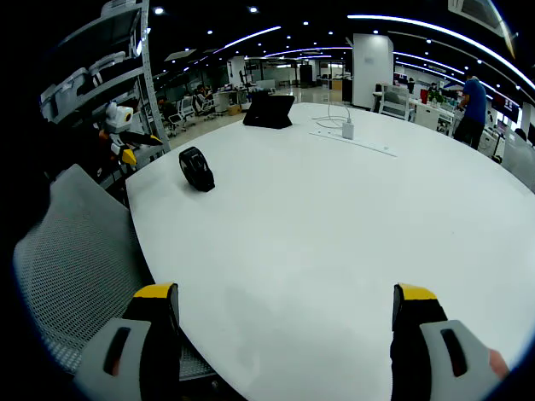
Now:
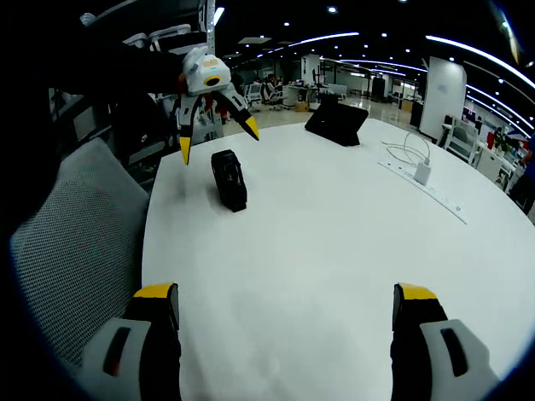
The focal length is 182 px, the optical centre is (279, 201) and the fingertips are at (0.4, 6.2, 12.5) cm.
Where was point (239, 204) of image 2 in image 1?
[209, 183]
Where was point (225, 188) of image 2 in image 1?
[195, 175]
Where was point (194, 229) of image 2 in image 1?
[176, 220]
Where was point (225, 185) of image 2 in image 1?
[195, 173]
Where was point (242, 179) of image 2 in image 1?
[207, 166]
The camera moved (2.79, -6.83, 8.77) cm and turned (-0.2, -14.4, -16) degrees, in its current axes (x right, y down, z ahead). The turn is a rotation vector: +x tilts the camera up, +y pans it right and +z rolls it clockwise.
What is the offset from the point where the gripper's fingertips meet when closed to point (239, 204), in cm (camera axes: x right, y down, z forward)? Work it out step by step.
Same point in image 1: (209, 183)
Lens distortion: small
With the camera's turn undone = (209, 183) rotated by (0.2, 14.4, 16) degrees = (264, 172)
Shift in y = 172 - 204 = -32 px
Pixels from centre = 172 - 201 = -29 px
Depth = (focal length × move down - pixels from centre × move ahead) / shift = (182 × (-6.83) - (-29) × 8.77) / (-32) = (-1243.06 - (-254.33)) / (-32) = -988.73 / (-32) = 30.9 cm
Right of the camera ≈ -6.9 cm
Down from the camera ≈ 0.4 cm
From the fingertips = (right, down, depth) - fingertips = (-6.9, 0.4, 30.9) - (0.4, 6.2, 12.5) = (-7.3, -5.8, 18.4) cm
Between the fingers? no
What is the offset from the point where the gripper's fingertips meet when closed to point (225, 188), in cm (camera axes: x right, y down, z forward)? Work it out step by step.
Same point in image 1: (195, 175)
Lens distortion: too large to triangulate
Estimated depth ≈ 28.5 cm
Right of the camera ≈ -8.8 cm
Down from the camera ≈ -2.2 cm
From the fingertips = (right, down, depth) - fingertips = (-8.8, -2.2, 28.5) - (0.4, 6.2, 12.5) = (-9.2, -8.4, 16.0) cm
Between the fingers? no
